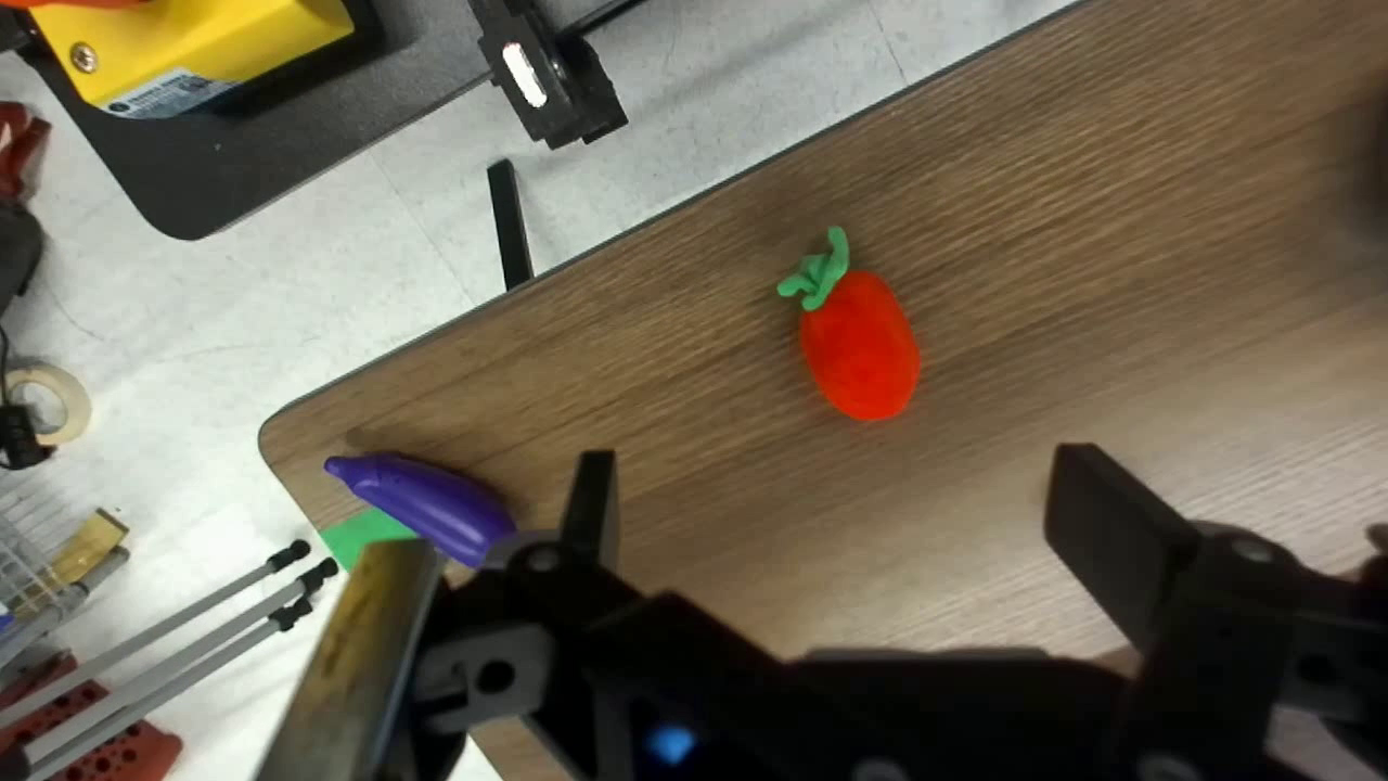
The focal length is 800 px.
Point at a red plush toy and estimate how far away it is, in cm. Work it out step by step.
Position in the image: (863, 347)
Edges: (820, 253), (888, 416)
Apparent size = sqrt((888 - 820)**2 + (416 - 253)**2) = 177 px
Real size ~ 6.7 cm
Distance from the camera = focal length * real size / apparent size = 800 * 6.7 / 177 = 30.3 cm
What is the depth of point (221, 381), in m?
1.13
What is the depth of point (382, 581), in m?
0.10
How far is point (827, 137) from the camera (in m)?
0.32
